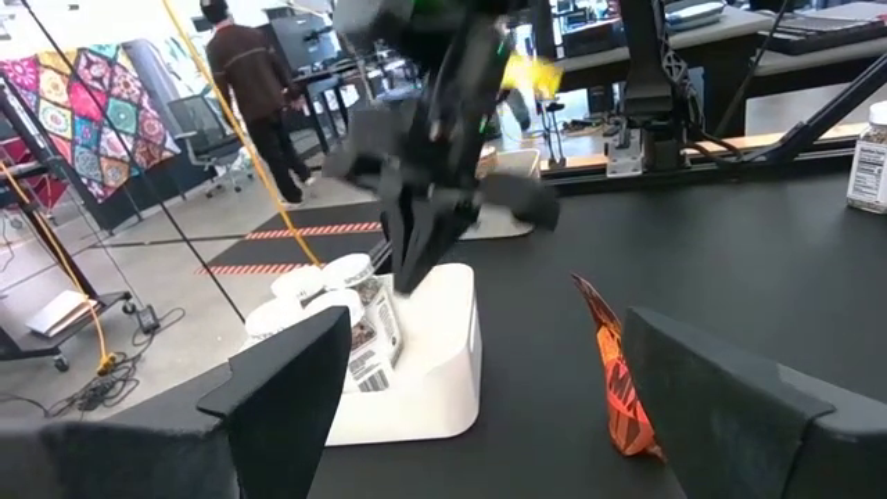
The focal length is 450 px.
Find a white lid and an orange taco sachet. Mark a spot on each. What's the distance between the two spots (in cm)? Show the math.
White lid: at (349, 269), depth ≈ 38.8 cm
Orange taco sachet: at (632, 437), depth ≈ 28.5 cm
Difference in the image plane ≈ 22.7 cm
Depth difference = 38.8 - 28.5 = 10.3 cm
Distance = √(difference in the image plane² + depth difference²) = √(22.7² + 10.3²) = 24.9 cm
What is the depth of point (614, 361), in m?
0.296
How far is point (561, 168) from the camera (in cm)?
76.1
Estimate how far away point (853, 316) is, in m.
0.354
